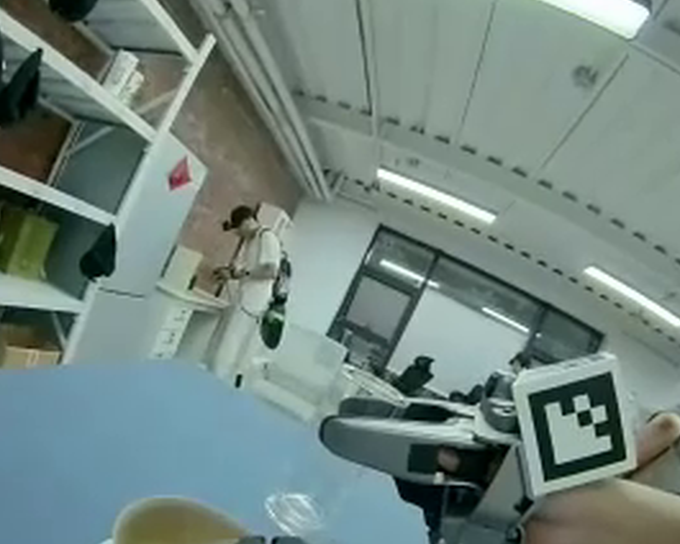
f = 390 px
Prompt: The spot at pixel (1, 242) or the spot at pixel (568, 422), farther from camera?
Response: The more distant is the spot at pixel (1, 242).

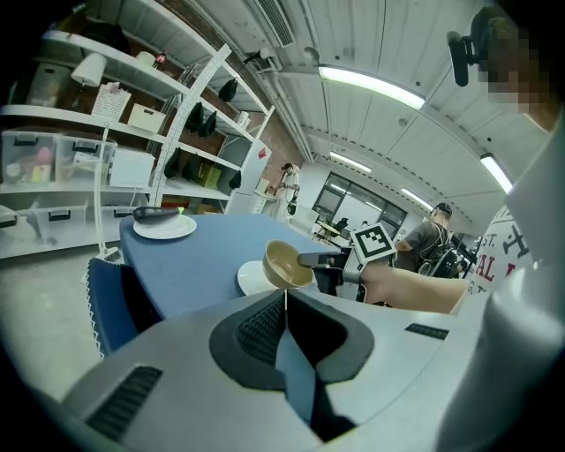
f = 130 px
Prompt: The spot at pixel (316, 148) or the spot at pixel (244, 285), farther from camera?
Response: The more distant is the spot at pixel (316, 148).

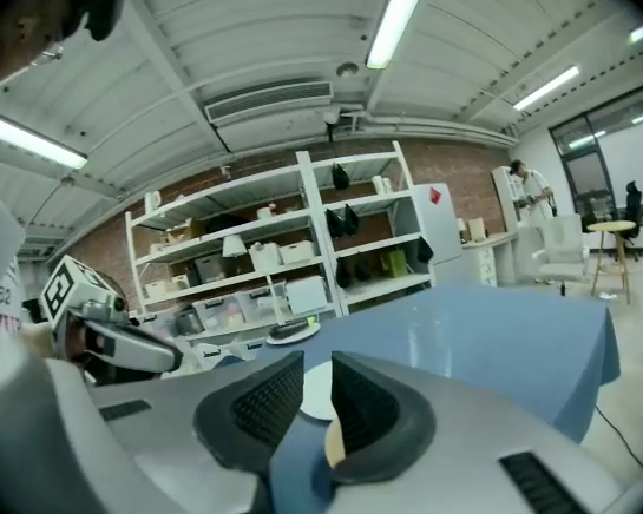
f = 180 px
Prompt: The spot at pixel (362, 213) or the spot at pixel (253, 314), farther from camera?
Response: The more distant is the spot at pixel (362, 213).

